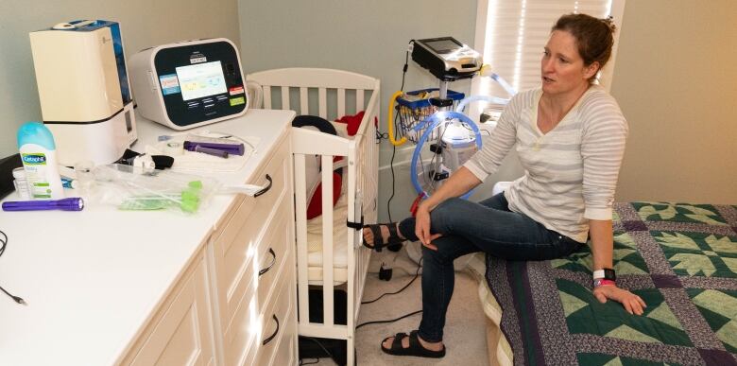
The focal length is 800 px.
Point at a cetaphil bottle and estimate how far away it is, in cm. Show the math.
Pixel: (40, 161)
Opposite edges: (29, 122), (48, 199)
Span in pixels = √((48 - 29)² + (199 - 122)²) = 79 px
Real span ≈ 19.6 cm
Distance = focal length · real span / span in pixels = 800 · 19.6 / 79 = 198.5 cm
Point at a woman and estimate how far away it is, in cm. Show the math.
Pixel: (542, 196)
Opposite edges: (409, 355), (613, 26)
Span in pixels = √((613 - 409)² + (355 - 26)²) = 387 px
Real span ≈ 128.4 cm
Distance = focal length · real span / span in pixels = 800 · 128.4 / 387 = 265.4 cm
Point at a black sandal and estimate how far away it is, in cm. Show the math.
Pixel: (411, 348)
Opposite edges: (382, 341), (444, 354)
Span in pixels = √((444 - 382)² + (354 - 341)²) = 63 px
Real span ≈ 24.7 cm
Distance = focal length · real span / span in pixels = 800 · 24.7 / 63 = 313.7 cm
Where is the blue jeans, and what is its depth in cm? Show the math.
Pixel: (474, 238)
Opposite edges: (423, 276), (531, 219)
Span in pixels = √((531 - 423)² + (276 - 219)²) = 122 px
Real span ≈ 41.8 cm
Distance = focal length · real span / span in pixels = 800 · 41.8 / 122 = 274.1 cm
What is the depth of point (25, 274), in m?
1.778
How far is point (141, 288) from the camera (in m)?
1.736
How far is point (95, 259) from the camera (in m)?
1.815
